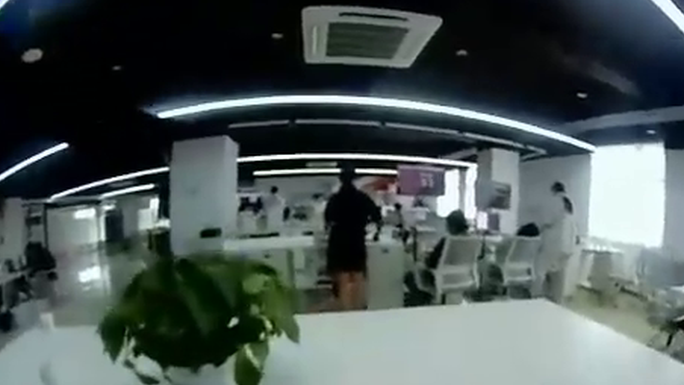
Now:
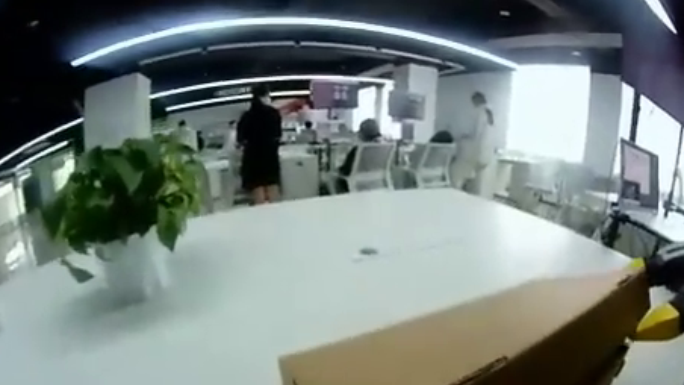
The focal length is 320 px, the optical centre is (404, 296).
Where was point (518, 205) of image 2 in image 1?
[601, 299]
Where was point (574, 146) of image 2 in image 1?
[653, 229]
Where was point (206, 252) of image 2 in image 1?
[287, 377]
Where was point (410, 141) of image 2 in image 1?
[496, 232]
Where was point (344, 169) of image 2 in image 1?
[431, 259]
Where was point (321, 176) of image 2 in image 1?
[407, 261]
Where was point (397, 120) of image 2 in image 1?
[482, 209]
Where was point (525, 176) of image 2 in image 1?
[607, 266]
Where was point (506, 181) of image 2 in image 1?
[588, 270]
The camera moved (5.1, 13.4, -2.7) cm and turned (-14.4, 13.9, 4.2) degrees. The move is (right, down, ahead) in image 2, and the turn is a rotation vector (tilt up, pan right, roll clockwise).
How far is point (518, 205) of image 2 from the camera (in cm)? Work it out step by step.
In image 1: (601, 299)
Lens distortion: too large to triangulate
Estimated depth ≈ 468.7 cm
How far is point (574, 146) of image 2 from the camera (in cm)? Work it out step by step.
In image 1: (653, 229)
Lens distortion: too large to triangulate
Estimated depth ≈ 417.8 cm
